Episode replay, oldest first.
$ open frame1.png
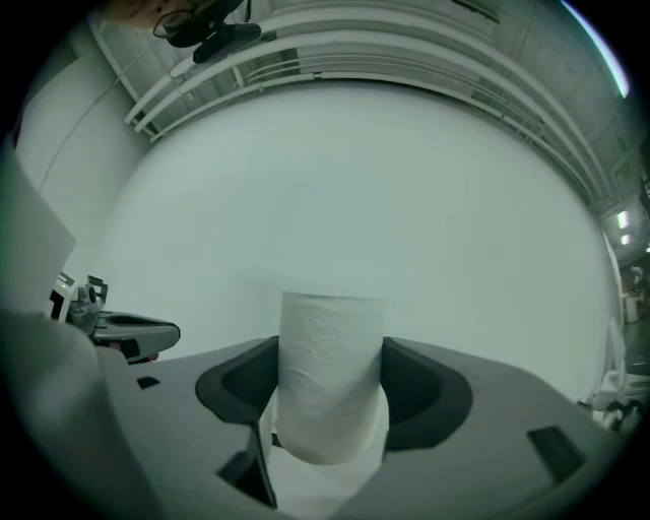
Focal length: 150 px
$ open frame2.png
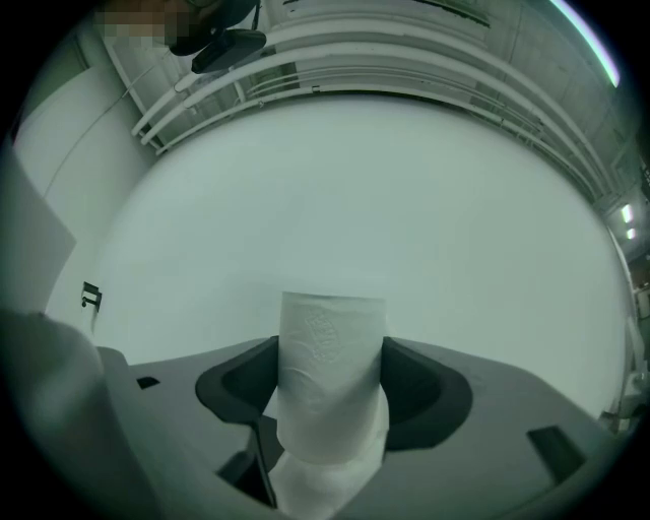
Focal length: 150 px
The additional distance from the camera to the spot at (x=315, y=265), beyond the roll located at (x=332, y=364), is 166 mm.
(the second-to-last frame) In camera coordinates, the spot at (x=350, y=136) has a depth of 424 mm.
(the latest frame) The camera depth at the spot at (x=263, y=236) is 276 mm.
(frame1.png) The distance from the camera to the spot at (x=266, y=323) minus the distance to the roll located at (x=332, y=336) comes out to 177 mm.
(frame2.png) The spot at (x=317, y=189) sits 318 mm from the camera.
